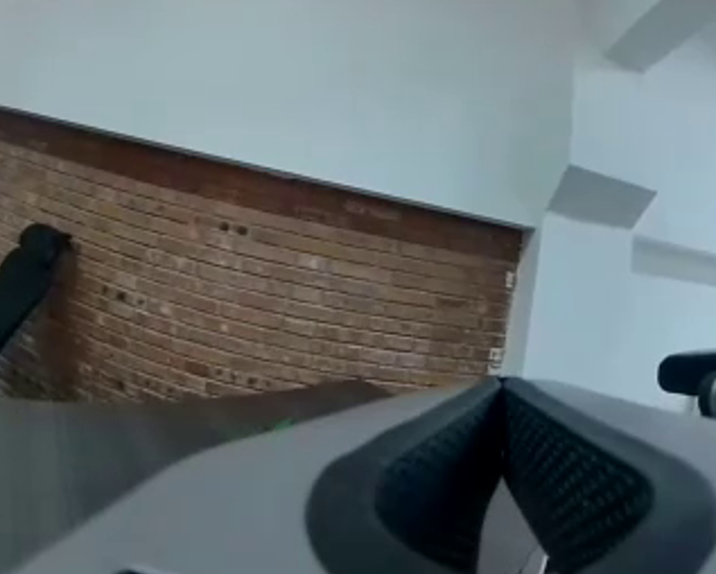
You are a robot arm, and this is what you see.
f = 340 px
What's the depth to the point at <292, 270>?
About 133.9 cm.
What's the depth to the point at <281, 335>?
About 135.7 cm.
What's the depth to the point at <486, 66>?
About 109.9 cm.
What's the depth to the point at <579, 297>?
About 107.3 cm.
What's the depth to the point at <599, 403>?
About 8.4 cm.
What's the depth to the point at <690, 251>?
About 109.0 cm.
